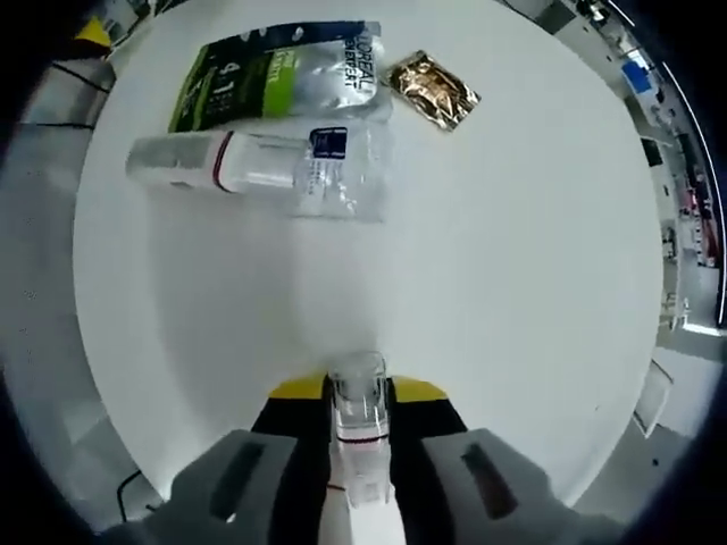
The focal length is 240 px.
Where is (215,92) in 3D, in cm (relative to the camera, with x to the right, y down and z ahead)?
(-10.3, -12.8, 10.9)

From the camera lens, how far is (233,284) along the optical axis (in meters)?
0.122

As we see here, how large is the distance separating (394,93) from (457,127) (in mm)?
49

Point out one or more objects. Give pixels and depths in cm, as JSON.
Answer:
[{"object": "white round bench", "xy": [511, 295], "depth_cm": 14.4}]

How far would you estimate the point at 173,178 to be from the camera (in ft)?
0.300

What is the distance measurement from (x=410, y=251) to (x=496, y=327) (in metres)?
0.083

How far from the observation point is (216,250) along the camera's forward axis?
0.120 m

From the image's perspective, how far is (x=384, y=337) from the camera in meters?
0.134

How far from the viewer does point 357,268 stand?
0.427ft

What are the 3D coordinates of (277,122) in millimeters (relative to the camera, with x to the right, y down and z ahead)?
(-50, -92, 119)

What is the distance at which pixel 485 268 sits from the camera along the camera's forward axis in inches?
5.52

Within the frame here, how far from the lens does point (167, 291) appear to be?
116mm

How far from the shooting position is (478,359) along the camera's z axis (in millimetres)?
143

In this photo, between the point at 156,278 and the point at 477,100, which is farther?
the point at 477,100

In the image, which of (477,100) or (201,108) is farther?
(477,100)

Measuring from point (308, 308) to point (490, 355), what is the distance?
0.417ft

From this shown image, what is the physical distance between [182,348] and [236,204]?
9.9cm
